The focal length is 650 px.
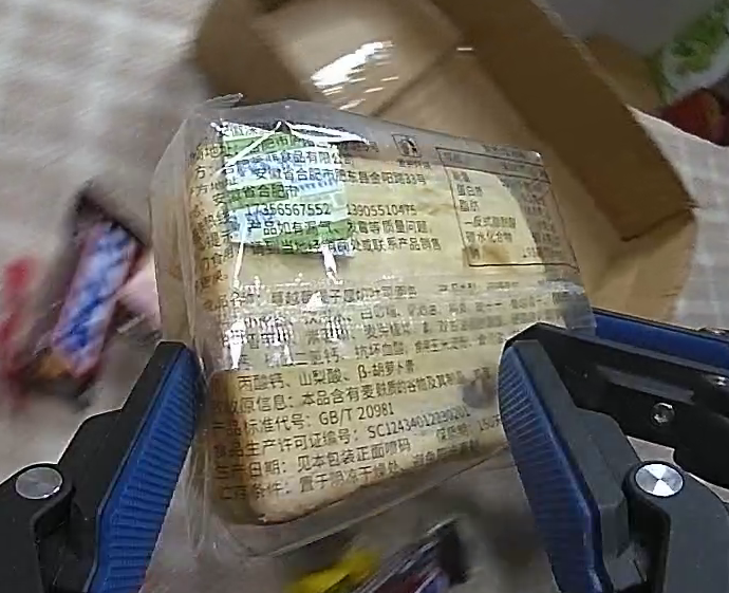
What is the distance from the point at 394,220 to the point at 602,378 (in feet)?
0.201

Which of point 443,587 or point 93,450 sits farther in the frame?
point 443,587

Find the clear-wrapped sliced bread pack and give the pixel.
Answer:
(354, 298)

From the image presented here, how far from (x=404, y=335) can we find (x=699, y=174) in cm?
45.4

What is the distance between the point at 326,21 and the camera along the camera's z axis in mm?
325

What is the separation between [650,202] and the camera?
368 mm

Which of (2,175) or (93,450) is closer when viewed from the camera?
(93,450)

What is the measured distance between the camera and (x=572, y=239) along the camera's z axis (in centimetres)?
37.3

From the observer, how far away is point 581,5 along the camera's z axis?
85.5 cm

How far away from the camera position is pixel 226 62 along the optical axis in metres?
0.267

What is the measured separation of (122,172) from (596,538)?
24.0 cm

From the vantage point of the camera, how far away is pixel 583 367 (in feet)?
0.488

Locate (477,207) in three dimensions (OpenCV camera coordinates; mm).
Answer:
(28, -22, 159)

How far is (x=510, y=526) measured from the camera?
304 millimetres

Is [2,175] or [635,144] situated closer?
[2,175]

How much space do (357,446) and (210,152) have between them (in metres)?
0.061

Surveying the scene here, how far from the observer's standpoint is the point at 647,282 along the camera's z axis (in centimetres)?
34.5

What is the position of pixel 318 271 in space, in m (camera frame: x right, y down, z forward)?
(-0.009, -0.005, 0.124)
